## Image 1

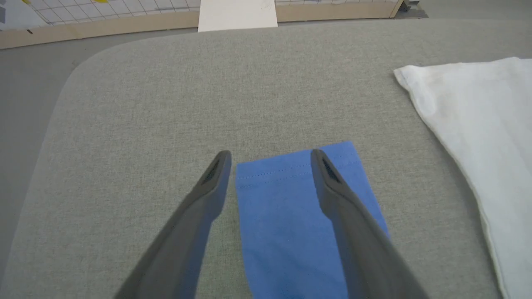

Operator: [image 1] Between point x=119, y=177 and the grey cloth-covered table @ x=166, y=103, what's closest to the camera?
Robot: Point x=119, y=177 is closer.
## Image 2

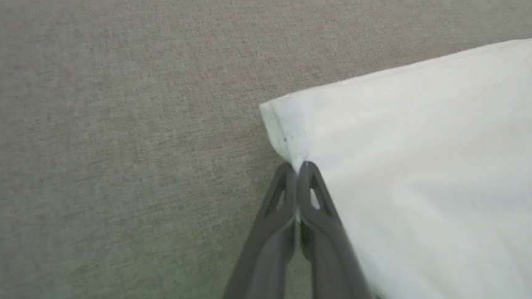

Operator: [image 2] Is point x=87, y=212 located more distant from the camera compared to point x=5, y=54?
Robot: No.
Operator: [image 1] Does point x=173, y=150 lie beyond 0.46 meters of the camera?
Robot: No.
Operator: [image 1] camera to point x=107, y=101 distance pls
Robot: 0.226 meters from the camera.
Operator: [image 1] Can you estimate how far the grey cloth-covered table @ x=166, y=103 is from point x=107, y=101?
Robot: Somewhere around 0.074 meters.
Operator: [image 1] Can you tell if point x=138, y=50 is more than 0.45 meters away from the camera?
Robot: No.
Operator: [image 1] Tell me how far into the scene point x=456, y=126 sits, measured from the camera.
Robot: The camera is 0.182 meters from point x=456, y=126.
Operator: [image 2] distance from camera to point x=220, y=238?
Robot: The depth is 0.117 meters.
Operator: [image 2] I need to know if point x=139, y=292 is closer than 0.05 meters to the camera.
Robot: No.
